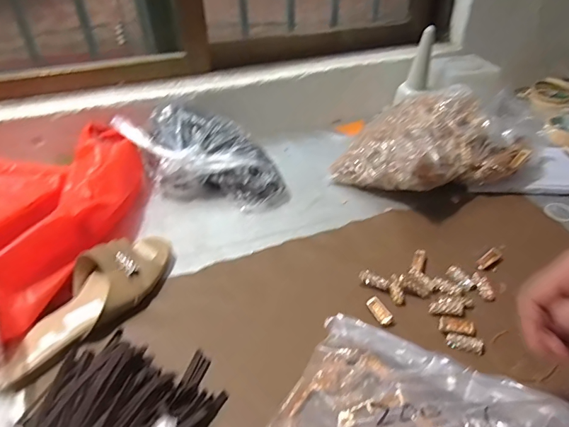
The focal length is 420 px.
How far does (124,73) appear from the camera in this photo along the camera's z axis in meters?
0.756

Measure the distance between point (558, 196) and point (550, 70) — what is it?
66.5 cm

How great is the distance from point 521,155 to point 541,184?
0.064 meters

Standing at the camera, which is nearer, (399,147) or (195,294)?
(195,294)

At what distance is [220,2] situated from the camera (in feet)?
2.960

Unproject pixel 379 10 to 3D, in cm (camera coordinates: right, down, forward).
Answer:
(22.1, -47.3, 96.8)

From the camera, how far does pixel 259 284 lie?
1.765 ft

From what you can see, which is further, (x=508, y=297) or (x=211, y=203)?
(x=211, y=203)

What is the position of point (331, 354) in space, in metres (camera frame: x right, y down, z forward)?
(0.048, 0.145, 0.428)

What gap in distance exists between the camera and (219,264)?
55.4cm

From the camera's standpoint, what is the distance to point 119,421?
35.2 cm

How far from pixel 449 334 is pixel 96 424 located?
36.1cm

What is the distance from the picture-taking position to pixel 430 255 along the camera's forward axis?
0.580 metres

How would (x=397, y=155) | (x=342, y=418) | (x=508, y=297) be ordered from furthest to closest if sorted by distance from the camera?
1. (x=397, y=155)
2. (x=508, y=297)
3. (x=342, y=418)

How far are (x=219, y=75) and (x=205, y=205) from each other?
29.2 centimetres

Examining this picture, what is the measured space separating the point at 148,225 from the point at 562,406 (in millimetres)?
539

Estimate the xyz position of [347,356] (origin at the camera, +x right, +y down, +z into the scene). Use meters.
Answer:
(0.065, 0.148, 0.430)

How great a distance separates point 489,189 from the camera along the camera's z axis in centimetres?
68.0

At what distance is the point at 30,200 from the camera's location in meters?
0.606

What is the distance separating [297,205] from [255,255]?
0.449ft

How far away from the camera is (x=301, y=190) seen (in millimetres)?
698

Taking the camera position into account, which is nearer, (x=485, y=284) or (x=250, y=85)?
(x=485, y=284)

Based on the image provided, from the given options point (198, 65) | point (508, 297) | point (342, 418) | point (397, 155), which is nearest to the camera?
point (342, 418)
